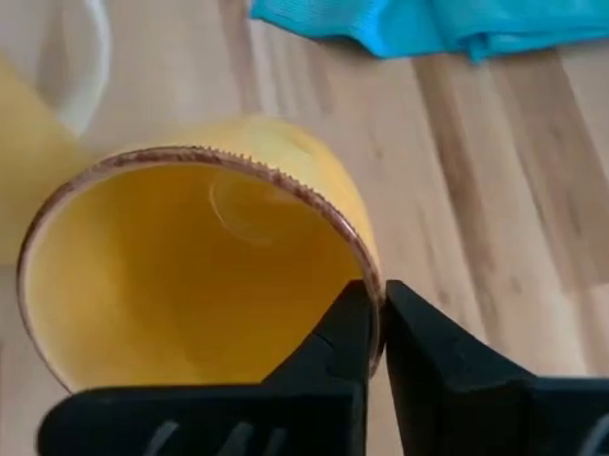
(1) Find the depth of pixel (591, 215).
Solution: 20.0 cm
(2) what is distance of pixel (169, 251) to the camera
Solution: 13.9 cm
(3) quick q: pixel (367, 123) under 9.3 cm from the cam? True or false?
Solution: False
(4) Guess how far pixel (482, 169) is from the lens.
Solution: 20.9 cm
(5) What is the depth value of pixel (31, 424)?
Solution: 18.8 cm
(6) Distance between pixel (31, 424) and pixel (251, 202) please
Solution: 14.4 cm
